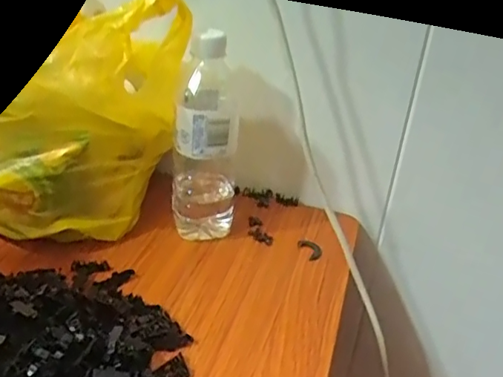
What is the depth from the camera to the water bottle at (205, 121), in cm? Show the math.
Edge pixels: (213, 28), (199, 240)
Real size across the line of sight ≈ 21.1 cm
Size in pixels = √((213 − 199)² + (240 − 28)²) = 212 px
Focal length ≈ 540 px
Depth = focal length × real size ÷ size in pixels = 540 × 21.1 ÷ 212 = 53.7 cm
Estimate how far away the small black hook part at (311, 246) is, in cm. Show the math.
Edge pixels: (300, 240), (317, 259)
Real size across the line of sight ≈ 2.7 cm
Size in pixels = √((317 − 300)² + (259 − 240)²) = 25 px
Depth = focal length × real size ÷ size in pixels = 540 × 2.7 ÷ 25 = 58.3 cm
